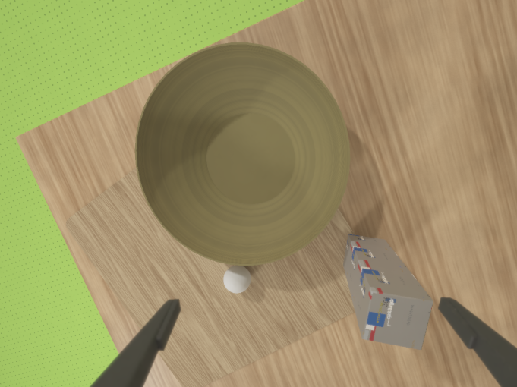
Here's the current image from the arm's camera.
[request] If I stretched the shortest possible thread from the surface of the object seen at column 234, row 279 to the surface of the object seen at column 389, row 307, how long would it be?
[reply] 4.6 inches
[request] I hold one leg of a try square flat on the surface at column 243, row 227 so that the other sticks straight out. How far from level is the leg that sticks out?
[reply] 50 degrees
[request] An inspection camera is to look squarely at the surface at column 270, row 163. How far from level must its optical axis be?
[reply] 90 degrees
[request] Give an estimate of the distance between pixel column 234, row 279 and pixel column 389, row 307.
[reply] 7.7 inches
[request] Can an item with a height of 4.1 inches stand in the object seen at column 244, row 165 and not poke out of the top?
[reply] no
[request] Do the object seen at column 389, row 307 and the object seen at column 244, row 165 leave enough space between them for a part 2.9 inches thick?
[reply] no
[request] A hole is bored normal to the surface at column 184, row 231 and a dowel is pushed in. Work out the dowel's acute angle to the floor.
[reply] 30 degrees
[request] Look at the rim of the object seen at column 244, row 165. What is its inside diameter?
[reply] 8.8 inches
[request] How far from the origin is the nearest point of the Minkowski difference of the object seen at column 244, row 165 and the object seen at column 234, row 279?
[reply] 1.4 inches
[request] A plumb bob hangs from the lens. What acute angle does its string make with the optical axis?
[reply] 14 degrees
